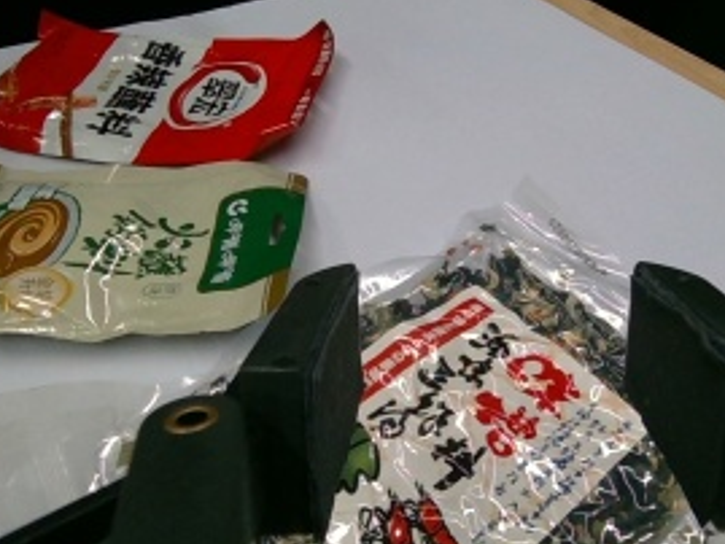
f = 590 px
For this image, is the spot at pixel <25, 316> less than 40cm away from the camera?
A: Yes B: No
A
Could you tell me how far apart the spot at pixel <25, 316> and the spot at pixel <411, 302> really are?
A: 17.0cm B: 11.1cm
A
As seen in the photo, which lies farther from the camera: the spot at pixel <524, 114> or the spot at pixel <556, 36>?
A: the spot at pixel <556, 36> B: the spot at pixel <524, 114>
A
